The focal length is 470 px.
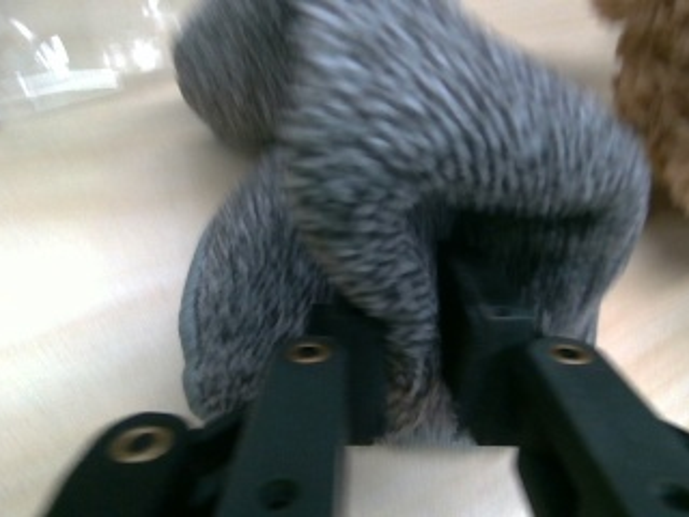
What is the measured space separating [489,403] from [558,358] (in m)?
0.016

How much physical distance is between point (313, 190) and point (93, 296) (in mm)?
100

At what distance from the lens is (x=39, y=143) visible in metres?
0.168

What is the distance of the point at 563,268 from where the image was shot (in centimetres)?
9.5

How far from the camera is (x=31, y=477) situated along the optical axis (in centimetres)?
11.7

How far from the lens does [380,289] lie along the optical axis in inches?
3.19

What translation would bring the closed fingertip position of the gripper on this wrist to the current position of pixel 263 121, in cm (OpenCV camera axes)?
(-4.0, -4.9, 3.1)

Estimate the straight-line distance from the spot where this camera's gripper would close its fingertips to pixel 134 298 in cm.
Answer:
8.7

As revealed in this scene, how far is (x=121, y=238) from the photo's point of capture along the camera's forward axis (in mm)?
156

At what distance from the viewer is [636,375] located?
170 mm

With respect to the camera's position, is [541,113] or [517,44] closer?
[541,113]

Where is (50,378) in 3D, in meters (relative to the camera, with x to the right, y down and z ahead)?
(-0.079, 0.032, 0.129)

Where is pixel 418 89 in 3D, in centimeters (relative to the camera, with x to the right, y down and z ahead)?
(1.2, -2.7, 7.3)

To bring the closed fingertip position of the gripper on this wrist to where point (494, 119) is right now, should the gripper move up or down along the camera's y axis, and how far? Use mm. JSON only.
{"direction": "up", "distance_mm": 30}

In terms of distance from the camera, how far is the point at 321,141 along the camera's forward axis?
0.240 feet

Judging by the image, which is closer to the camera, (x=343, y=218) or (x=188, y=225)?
(x=343, y=218)

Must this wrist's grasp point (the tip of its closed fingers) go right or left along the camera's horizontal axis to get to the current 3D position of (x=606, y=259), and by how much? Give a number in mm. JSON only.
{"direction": "right", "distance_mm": 38}

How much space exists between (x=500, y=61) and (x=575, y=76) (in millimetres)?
239

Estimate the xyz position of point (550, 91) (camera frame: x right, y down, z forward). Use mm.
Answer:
(36, -29, 79)

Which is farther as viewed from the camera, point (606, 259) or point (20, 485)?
point (20, 485)

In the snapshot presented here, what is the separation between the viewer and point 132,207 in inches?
6.40

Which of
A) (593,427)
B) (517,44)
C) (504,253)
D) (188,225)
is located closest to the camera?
(593,427)

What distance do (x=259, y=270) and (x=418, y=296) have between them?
0.113ft

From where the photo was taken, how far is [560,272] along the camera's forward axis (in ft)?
0.312

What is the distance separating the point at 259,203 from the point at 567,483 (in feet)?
0.243

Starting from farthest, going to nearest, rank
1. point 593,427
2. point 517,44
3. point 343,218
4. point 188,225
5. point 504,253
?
point 517,44, point 188,225, point 504,253, point 343,218, point 593,427
